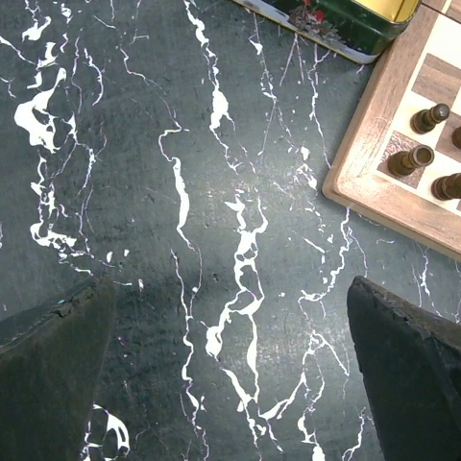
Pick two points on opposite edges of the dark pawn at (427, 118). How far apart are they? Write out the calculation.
Actual size ≈ 2.7 cm
Endpoints: (413, 128), (448, 105)
Size in pixels = √((448 - 413)² + (128 - 105)²) = 42 px
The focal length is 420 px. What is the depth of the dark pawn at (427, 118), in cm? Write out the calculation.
Depth = focal length · actual size / size in pixels = 420 · 2.7 / 42 = 27.0 cm
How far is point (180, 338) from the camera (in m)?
0.29
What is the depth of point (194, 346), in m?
0.29
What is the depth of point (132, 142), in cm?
28.7
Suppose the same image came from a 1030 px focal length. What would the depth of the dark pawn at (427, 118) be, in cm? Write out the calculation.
Depth = focal length · actual size / size in pixels = 1030 · 2.7 / 42 = 66.2 cm
